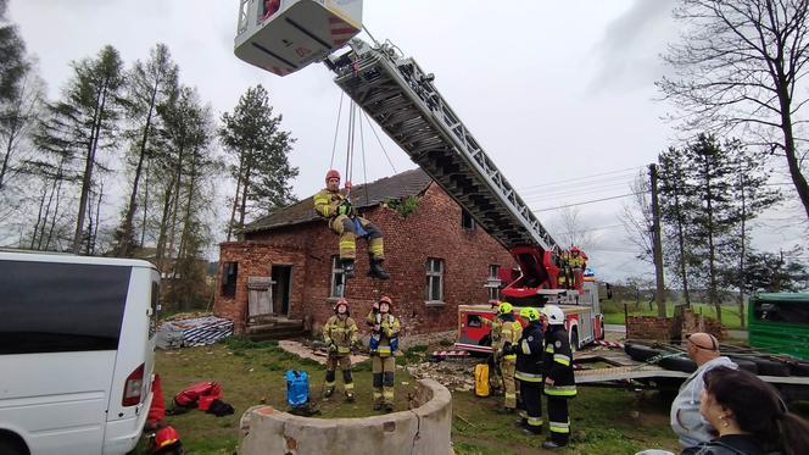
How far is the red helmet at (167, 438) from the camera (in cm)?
461.3
